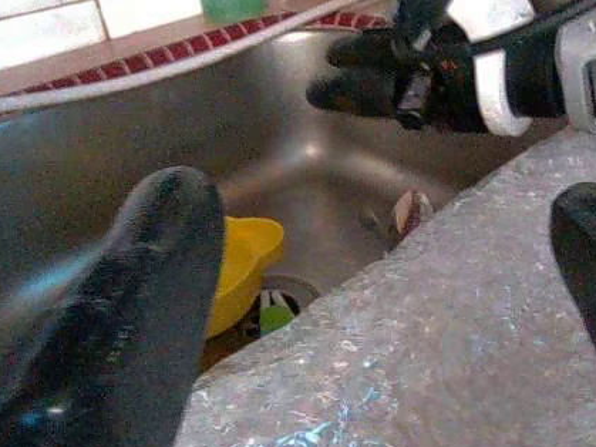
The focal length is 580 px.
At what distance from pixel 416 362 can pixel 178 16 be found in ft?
1.597

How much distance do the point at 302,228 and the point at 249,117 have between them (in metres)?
0.115

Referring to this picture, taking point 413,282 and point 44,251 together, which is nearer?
point 413,282

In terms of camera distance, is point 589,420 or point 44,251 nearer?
point 589,420

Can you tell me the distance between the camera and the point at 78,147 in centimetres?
43.7

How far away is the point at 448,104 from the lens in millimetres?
261

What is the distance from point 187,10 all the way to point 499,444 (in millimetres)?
519

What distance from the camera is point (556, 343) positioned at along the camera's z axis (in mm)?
153

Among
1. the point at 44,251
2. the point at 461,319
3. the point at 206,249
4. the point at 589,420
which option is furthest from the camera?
the point at 44,251

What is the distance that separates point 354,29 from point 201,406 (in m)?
0.441

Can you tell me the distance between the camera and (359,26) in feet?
1.680

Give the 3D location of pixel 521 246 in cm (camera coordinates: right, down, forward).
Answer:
(7.4, 0.8, 18.2)

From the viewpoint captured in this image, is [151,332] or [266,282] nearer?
[151,332]

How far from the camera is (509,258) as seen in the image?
17.8 cm

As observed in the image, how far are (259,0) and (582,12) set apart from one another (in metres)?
0.375

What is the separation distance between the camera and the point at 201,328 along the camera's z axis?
0.297 feet

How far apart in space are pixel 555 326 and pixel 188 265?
119 mm

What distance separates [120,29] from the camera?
20.47 inches

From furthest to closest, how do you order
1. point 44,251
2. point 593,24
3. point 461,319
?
point 44,251 → point 593,24 → point 461,319

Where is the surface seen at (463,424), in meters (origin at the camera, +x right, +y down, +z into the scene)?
(0.041, 0.050, 0.138)

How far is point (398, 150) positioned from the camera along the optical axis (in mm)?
532

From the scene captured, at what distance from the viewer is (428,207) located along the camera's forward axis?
1.566 feet

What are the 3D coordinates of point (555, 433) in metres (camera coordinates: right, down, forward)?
(0.062, 0.051, 0.134)
